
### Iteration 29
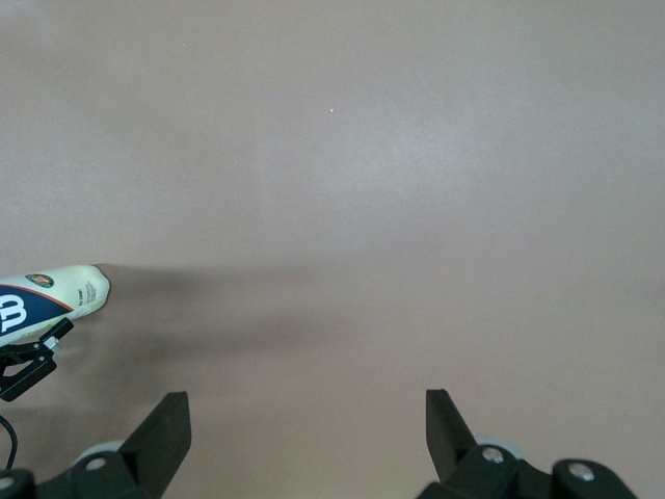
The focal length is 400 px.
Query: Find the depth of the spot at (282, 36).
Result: Approximately 55.7 cm.
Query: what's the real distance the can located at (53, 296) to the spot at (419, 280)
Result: Roughly 47.3 cm in a straight line.
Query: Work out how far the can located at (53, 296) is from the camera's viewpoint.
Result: About 46.9 cm.

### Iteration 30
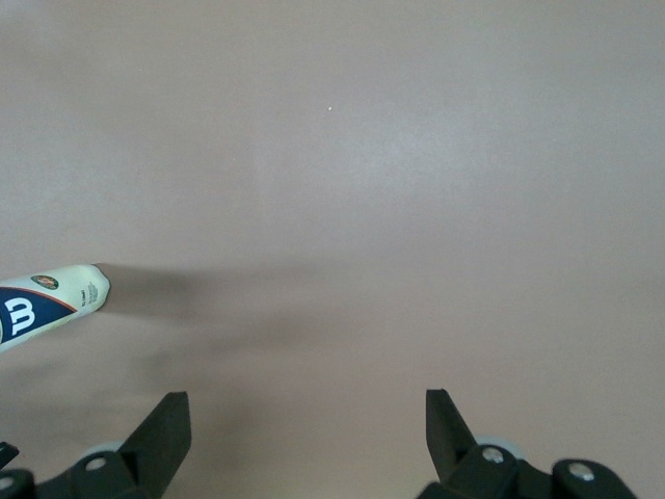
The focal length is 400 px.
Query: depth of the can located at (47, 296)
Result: Approximately 46.2 cm.
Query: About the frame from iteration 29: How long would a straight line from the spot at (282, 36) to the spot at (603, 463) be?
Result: I get 80.4 cm.
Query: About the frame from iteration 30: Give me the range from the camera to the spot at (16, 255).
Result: Roughly 59.2 cm.
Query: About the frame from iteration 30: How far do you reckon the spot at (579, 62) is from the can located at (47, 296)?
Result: I'd say 75.3 cm.
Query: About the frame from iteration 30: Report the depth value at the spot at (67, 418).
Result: 61.9 cm from the camera.
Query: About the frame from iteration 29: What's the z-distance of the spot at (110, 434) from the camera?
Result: That's 62.0 cm.
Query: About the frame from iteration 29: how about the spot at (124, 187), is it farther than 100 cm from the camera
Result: no
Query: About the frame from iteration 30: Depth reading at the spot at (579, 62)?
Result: Roughly 55.8 cm.
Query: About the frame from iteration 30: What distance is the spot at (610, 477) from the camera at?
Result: Close to 9.4 cm.
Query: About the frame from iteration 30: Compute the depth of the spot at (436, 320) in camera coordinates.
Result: The depth is 60.1 cm.
